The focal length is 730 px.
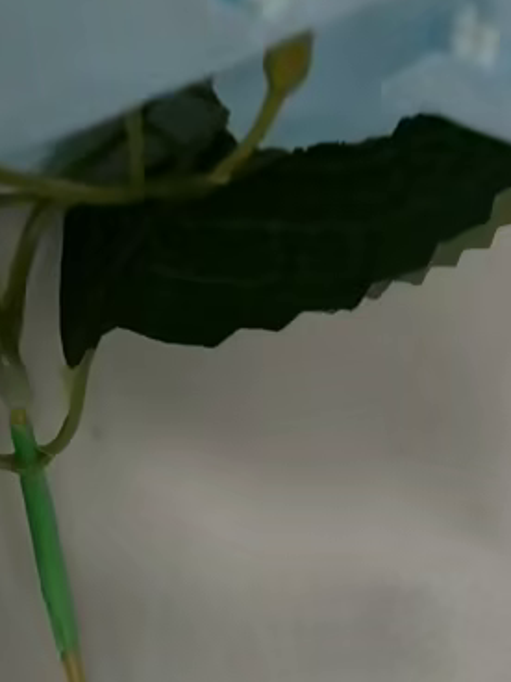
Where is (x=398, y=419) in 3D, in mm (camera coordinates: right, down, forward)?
(25, 14, 126)

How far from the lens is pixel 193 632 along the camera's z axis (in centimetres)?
13.5

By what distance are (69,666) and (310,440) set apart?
0.064 m

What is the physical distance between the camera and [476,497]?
128 millimetres

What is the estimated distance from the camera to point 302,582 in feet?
0.435

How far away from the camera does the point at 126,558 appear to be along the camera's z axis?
13.3cm

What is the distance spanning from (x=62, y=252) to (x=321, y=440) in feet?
0.181

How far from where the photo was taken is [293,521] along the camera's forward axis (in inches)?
5.14

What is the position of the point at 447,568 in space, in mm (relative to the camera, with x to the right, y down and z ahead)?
(34, 40, 131)

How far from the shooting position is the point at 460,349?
124 mm

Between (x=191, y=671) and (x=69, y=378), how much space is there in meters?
0.060

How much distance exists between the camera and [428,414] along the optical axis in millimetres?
126

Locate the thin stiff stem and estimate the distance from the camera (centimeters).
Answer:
(69, 634), 13.7 centimeters

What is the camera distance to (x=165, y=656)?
137mm

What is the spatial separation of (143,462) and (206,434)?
13mm
